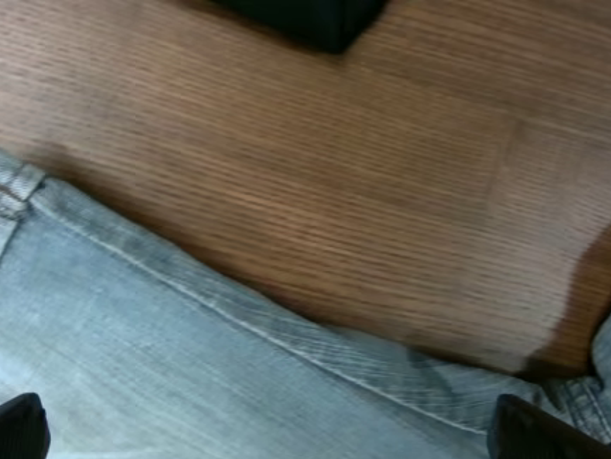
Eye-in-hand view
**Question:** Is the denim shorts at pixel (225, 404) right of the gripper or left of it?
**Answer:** left

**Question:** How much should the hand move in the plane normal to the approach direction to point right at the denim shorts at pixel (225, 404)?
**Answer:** left 2.0 cm, then down 7.9 cm

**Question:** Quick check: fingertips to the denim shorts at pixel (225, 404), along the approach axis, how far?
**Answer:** 8.5 cm

